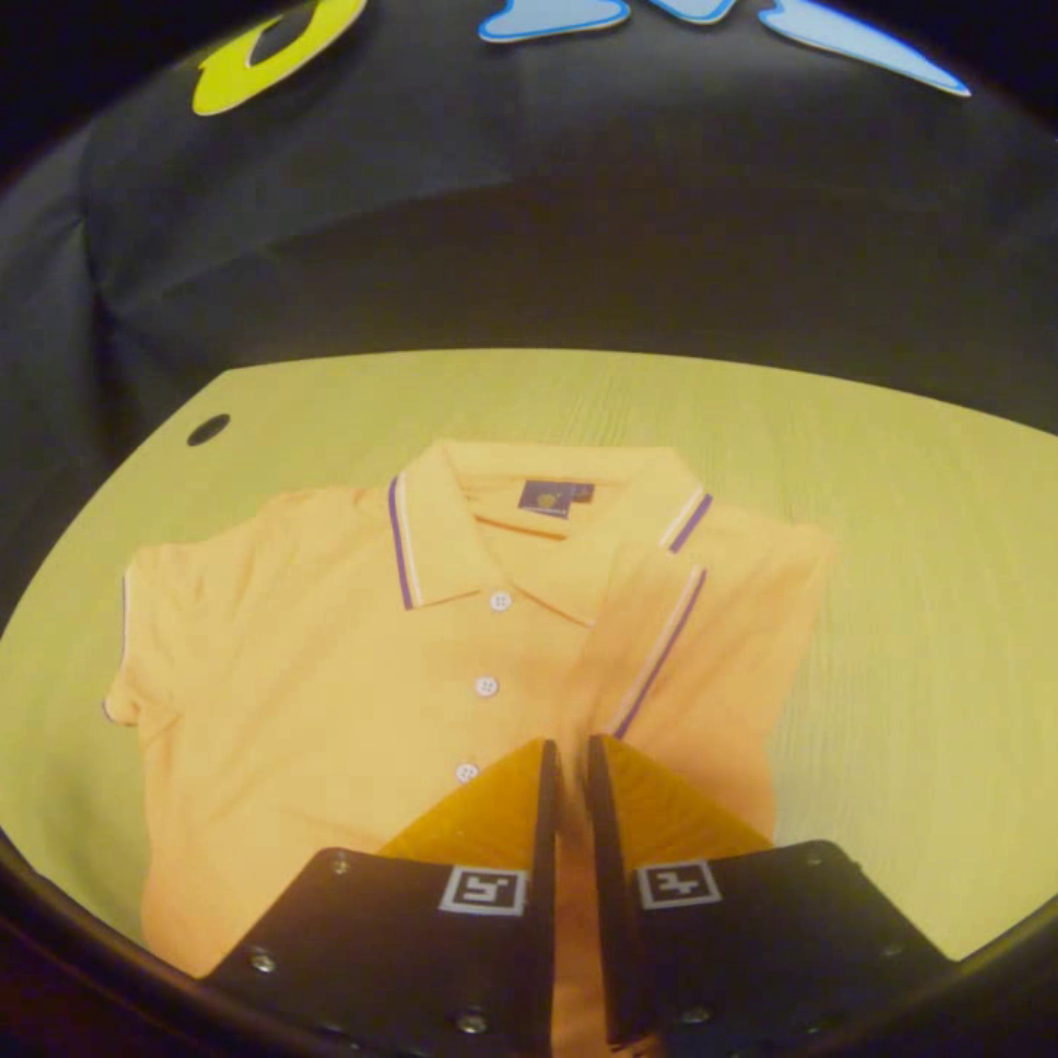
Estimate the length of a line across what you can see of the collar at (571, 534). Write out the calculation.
Physical size ≈ 15.6 cm
Edges: (391, 528), (687, 538)
Size in pixels = √((687 - 391)² + (538 - 528)²) = 296 px
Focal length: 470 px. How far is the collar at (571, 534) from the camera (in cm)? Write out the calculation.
Distance from the camera = focal length × physical size / size in pixels = 470 × 15.6 / 296 = 24.8 cm
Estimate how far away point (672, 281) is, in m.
0.32
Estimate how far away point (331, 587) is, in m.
0.22
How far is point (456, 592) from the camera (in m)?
0.21
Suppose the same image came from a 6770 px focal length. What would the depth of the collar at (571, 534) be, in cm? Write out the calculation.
Distance from the camera = focal length × physical size / size in pixels = 6770 × 15.6 / 296 = 356.8 cm
